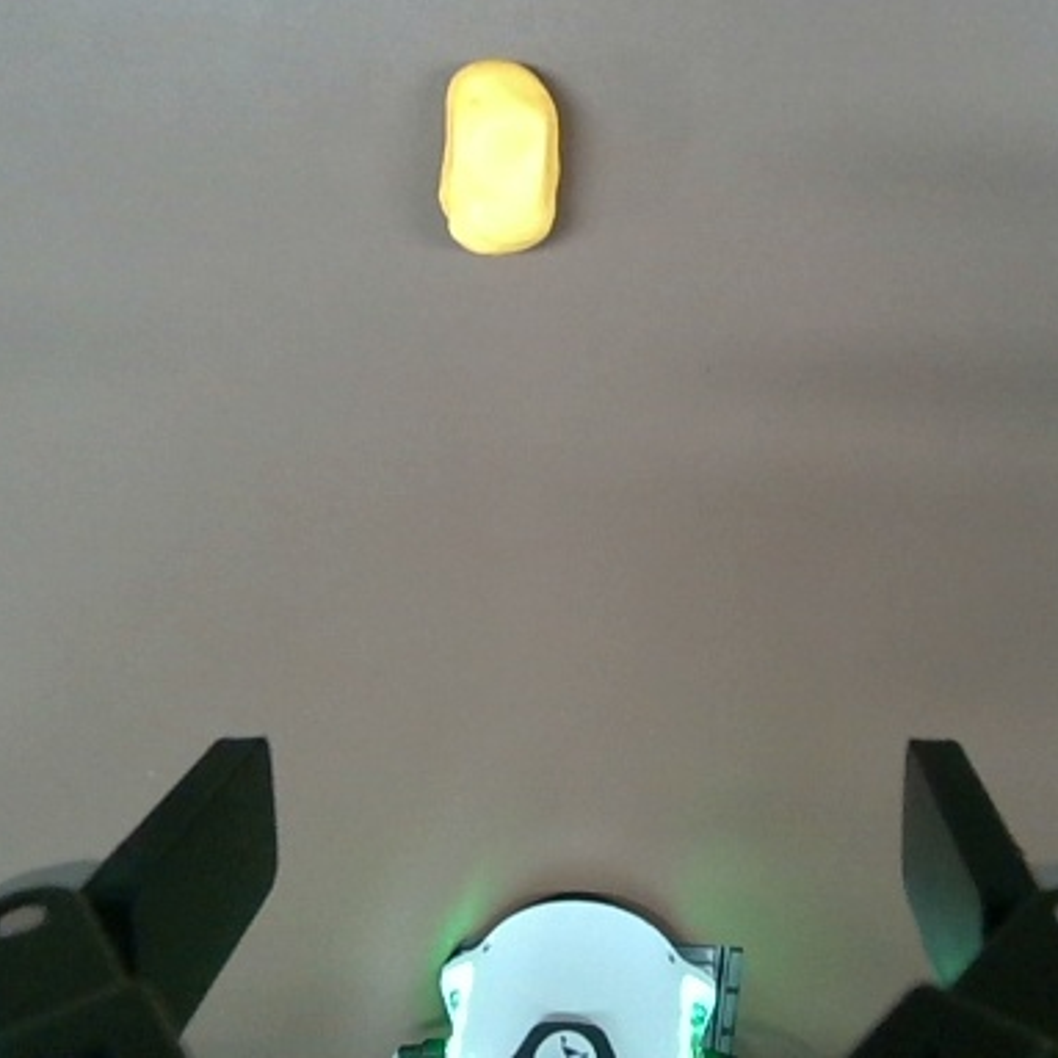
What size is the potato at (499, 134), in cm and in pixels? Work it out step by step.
True size ≈ 9.2 cm
Opposite edges: (499, 59), (499, 255)
Apparent size = 255 − 59 = 196 px
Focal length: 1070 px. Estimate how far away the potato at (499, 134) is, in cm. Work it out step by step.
Distance = focal length × true size / apparent size = 1070 × 9.2 / 196 = 50.2 cm
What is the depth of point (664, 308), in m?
0.562
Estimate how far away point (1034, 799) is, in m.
0.659
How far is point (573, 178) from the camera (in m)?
0.541
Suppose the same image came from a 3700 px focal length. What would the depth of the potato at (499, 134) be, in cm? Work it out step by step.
Distance = focal length × true size / apparent size = 3700 × 9.2 / 196 = 173.7 cm
